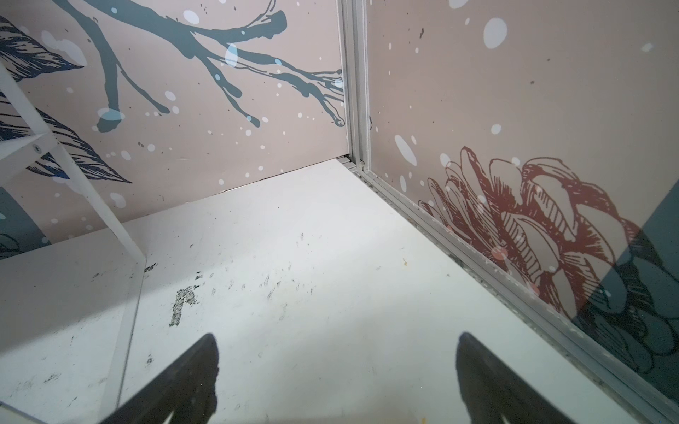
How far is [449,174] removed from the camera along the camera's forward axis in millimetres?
333

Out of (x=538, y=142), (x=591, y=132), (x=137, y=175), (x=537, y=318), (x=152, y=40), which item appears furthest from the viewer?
(x=137, y=175)

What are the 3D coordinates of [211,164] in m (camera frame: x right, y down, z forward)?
(-0.239, -0.077, 0.449)

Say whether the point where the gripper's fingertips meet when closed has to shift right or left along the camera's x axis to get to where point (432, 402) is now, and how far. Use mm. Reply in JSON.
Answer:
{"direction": "right", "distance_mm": 68}

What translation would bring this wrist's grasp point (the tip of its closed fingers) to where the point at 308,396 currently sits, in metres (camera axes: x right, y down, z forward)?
(-0.022, 0.083, 0.086)

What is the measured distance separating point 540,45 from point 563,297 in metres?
0.227

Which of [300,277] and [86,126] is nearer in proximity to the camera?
[300,277]

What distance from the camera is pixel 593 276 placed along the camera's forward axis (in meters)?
0.216

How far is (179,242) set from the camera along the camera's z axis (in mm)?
339

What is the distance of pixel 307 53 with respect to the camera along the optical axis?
16.90 inches

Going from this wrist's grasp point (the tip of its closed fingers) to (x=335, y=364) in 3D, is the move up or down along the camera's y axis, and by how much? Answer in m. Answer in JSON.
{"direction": "down", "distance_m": 0.069}

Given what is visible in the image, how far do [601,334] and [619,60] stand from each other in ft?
0.729

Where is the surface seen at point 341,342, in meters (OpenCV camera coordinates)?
(0.003, 0.110, 0.209)

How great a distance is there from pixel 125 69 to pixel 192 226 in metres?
0.236

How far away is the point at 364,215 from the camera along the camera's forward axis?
0.346 meters

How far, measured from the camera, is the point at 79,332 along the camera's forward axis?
24.2cm

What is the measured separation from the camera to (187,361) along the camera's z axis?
3.01 inches

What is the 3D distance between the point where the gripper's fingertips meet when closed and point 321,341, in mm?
133

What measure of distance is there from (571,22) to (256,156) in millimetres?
451

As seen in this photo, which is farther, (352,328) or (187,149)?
(187,149)

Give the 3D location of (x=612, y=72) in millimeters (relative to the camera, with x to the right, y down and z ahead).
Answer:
(191, -88, 166)

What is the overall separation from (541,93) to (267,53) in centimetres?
39.1

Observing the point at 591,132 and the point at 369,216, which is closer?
the point at 591,132

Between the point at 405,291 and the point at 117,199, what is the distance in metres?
0.489

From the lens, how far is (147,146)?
1.311ft

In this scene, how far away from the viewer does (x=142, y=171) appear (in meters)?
0.410

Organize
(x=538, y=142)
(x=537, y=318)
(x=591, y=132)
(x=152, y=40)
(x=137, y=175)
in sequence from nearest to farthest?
(x=591, y=132)
(x=538, y=142)
(x=537, y=318)
(x=152, y=40)
(x=137, y=175)
